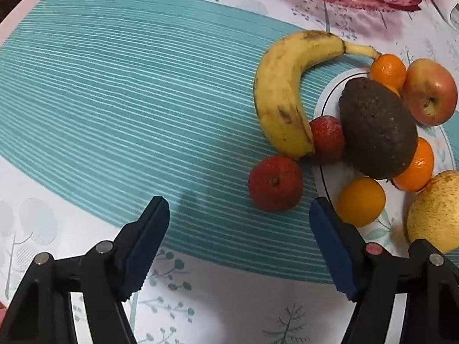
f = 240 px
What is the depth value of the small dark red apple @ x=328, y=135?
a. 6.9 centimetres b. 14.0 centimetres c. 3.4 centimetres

b.

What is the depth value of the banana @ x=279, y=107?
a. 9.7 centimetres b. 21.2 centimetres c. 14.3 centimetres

c.

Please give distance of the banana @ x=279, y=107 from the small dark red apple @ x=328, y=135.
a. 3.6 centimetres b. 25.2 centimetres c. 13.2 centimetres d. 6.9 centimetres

a.

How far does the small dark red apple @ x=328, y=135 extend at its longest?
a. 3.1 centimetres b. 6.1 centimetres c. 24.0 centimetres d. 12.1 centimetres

a.

